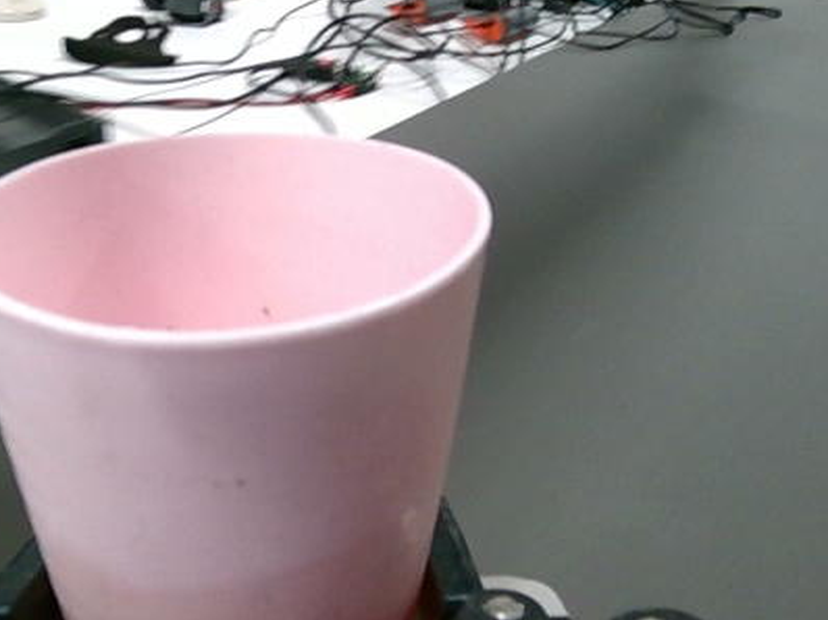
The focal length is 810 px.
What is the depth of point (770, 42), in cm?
100.7
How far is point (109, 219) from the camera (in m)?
0.129
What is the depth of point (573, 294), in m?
0.481
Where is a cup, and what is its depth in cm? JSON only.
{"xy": [283, 465], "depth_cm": 9.0}
